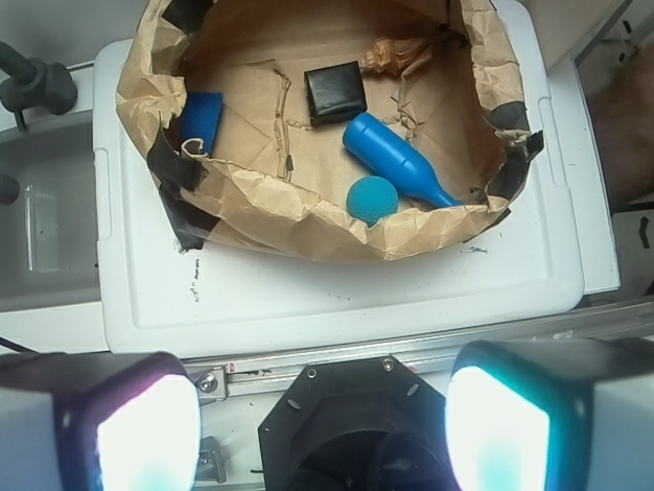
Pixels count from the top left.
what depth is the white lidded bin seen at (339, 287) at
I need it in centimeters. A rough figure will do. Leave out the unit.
29
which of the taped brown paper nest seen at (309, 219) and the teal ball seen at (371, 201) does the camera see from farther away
teal ball
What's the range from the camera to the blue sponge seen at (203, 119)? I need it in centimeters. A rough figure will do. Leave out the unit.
28
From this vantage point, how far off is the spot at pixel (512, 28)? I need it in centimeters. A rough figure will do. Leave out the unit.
32
